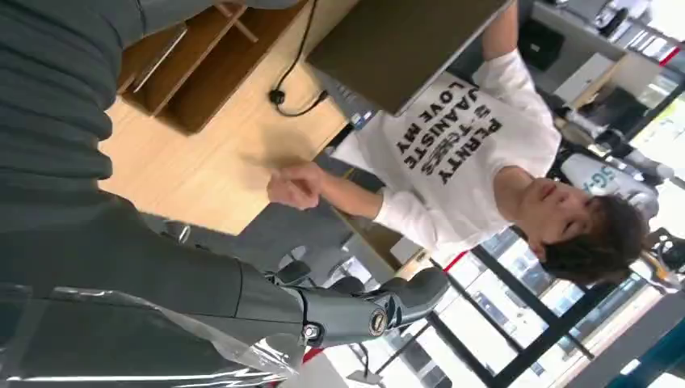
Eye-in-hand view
> Estimate the camera's range to the box at (212, 78). Answer in centimeters.
29.7 cm.
> Give me the depth of pixel (522, 302). Answer in centimeters.
426.6 cm.
> Find which of pixel (197, 238) and pixel (186, 92) lies farther from the camera.
Pixel (197, 238).
> whats closer to the camera pixel (168, 159) or pixel (230, 202)
Pixel (168, 159).
> Is pixel (208, 137) farther from the camera than pixel (463, 236), or is it the other way around?
Pixel (463, 236).
